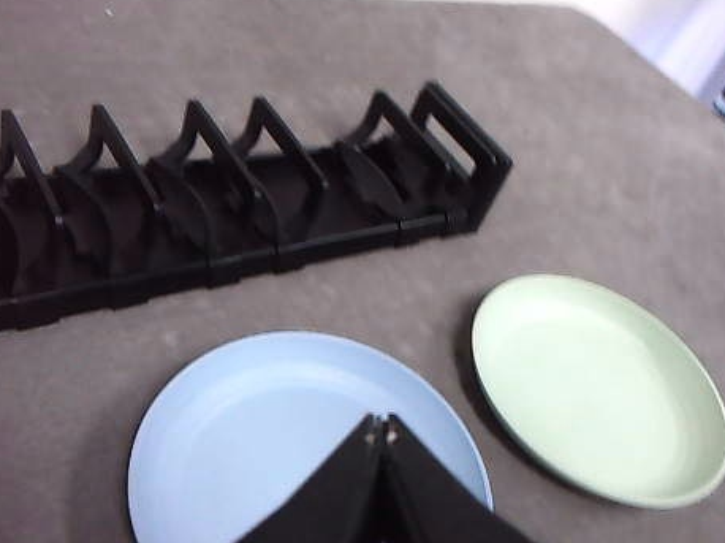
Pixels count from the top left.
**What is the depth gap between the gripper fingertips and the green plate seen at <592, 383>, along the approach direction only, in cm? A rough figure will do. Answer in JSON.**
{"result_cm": 37}

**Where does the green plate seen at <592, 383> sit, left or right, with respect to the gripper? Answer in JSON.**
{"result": "right"}

